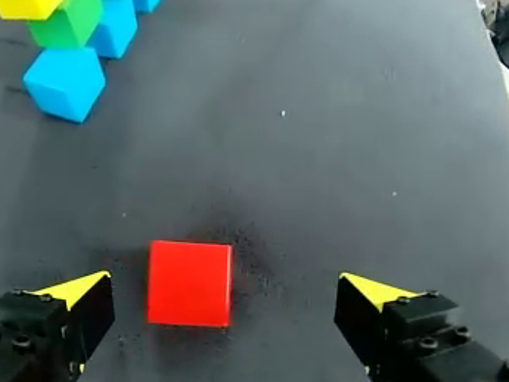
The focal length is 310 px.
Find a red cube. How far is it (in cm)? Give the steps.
Pixel: (191, 276)
Opposite edges: (149, 282), (231, 285)
Apparent span = √((231 - 149)² + (285 - 282)²) = 82 px
True span ≈ 2.9 cm
Depth = focal length × true span / apparent span = 310 × 2.9 / 82 = 11.0 cm
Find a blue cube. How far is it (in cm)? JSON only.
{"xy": [64, 80], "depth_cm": 13.2}
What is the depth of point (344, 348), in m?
0.123
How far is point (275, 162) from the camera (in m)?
0.157
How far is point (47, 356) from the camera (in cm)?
5.3
